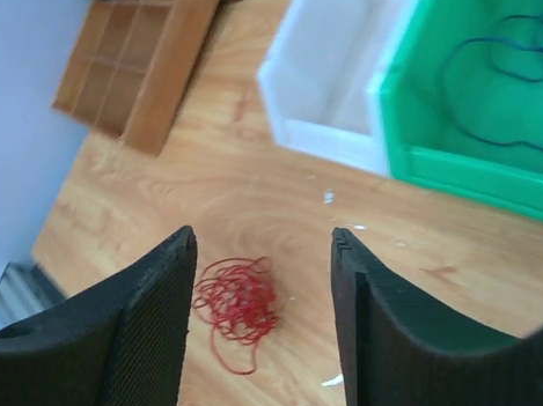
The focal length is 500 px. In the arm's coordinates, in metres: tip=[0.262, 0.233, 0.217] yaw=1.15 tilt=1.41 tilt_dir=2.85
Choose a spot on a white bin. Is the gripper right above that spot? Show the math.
White bin: at (345, 22)
Where the gripper would land: (489, 342)
Offset right in the picture ≈ -0.062 m
Offset up in the picture ≈ 0.271 m
Picture right, in the arm's axes = (cos(yaw), sin(yaw)) = (cos(1.15), sin(1.15)) = (0.408, 0.913)
Picture up, in the arm's axes = (-sin(yaw), cos(yaw)) = (-0.913, 0.408)
Move = offset right × picture right + offset up × picture up = -0.062 × (0.408, 0.913) + 0.271 × (-0.913, 0.408) = (-0.273, 0.054) m
New position = tip + move = (0.262, 0.233) + (-0.273, 0.054) = (-0.011, 0.287) m
Distance to move = √((-0.273)² + 0.054²) = 0.278 m
Lined up (within 0.02 m)? 0.278 ≥ 0.02, so no
